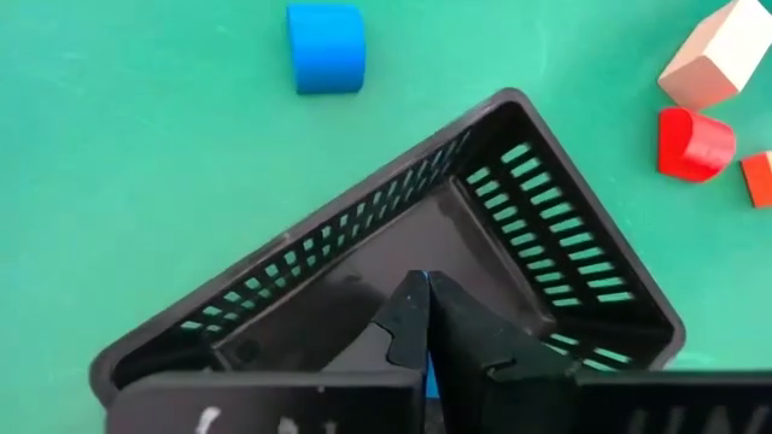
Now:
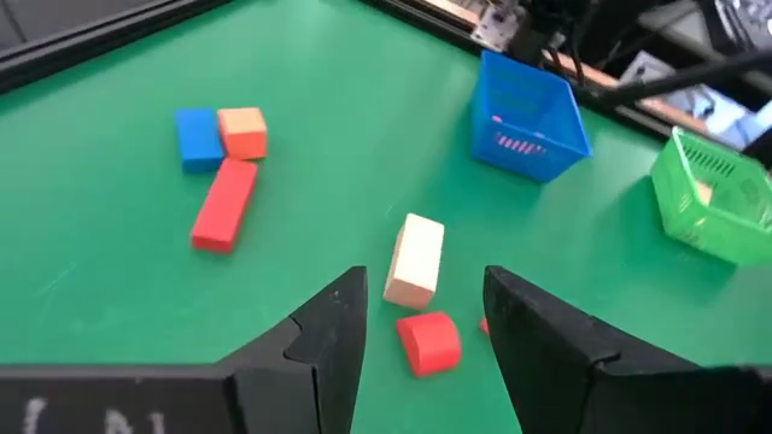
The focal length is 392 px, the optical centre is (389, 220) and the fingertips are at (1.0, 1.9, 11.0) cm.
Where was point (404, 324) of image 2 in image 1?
[686, 114]
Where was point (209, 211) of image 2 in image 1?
out of view
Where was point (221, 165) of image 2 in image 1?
out of view
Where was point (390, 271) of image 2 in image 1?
[683, 49]
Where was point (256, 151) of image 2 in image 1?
out of view
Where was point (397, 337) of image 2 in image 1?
[656, 127]
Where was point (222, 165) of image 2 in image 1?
out of view
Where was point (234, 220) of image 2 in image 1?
out of view
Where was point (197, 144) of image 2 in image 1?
out of view
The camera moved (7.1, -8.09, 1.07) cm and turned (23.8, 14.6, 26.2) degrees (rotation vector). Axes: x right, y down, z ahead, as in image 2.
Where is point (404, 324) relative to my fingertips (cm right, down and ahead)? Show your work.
Same point in image 1: (686, 114)
Lens distortion: small
Corrected for the turn = (686, 114) rotated by (-23.8, -14.6, -26.2) degrees = (512, 200)
Shift in y = 200 - 324 = -124 px
Pixels from centre = 200 - 220 = -20 px
Depth = (focal length * move down - pixels from centre * move ahead) / shift = (392 * (-8.09) - (-20) * 1.07) / (-124) = (-3171.28 - (-21.4)) / (-124) = -3149.88 / (-124) = 25.4 cm
Right of the camera = (x - centre x) * depth / focal length = (404 - 389) * 25.4 / 392 = 1.0 cm
Down from the camera = (y - centre y) * depth / focal length = (324 - 220) * 25.4 / 392 = 6.7 cm
From the fingertips = (right, down, depth) - fingertips = (1.0, 6.7, 25.4) - (1.0, 1.9, 11.0) = (0.0, 4.8, 14.4) cm
Between the fingers? no
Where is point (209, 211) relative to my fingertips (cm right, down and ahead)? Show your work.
Same point in image 1: out of view, so can't triangulate
Depth ≈ 26.1 cm
Right of the camera = (x - centre x) * depth / focal length = (209 - 389) * 26.1 / 392 = -12.0 cm
Down from the camera = (y - centre y) * depth / focal length = (211 - 220) * 26.1 / 392 = -0.6 cm
From the fingertips = (right, down, depth) - fingertips = (-12.0, -0.6, 26.1) - (1.0, 1.9, 11.0) = (-13.0, -2.5, 15.1) cm
Between the fingers? no
